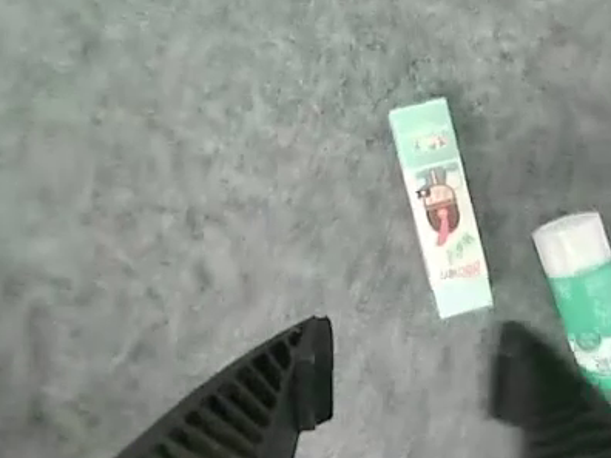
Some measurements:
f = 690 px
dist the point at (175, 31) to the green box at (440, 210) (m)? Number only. 0.093
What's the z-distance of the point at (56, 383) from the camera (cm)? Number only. 21.3
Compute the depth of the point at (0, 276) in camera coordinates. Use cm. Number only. 21.2
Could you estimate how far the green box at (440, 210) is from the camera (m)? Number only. 0.191
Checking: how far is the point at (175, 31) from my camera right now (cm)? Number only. 20.8
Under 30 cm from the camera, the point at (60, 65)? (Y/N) Y
